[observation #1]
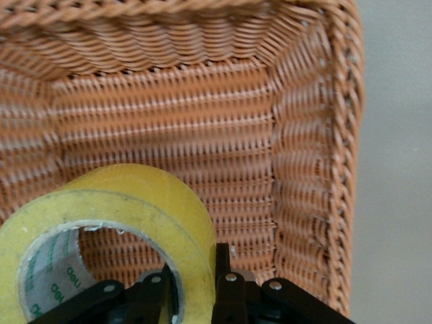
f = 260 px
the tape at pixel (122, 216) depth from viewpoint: 108 mm
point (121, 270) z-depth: 231 mm
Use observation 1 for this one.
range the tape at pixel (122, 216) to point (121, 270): 150 mm
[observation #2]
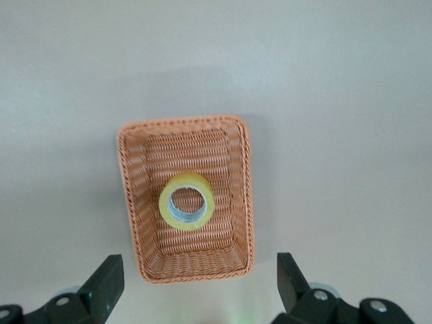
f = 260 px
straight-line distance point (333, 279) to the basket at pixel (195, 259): 337 mm
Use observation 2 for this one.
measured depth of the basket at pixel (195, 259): 580 mm
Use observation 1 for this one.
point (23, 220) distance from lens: 108 mm
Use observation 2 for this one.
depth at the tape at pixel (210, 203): 527 mm
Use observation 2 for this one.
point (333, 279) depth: 624 mm
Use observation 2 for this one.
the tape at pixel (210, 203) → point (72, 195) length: 301 mm
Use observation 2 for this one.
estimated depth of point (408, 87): 522 mm
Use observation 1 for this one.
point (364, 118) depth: 206 mm
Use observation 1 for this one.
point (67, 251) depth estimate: 152 mm
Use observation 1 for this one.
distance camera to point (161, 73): 192 mm
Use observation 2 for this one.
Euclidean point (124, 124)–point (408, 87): 578 mm
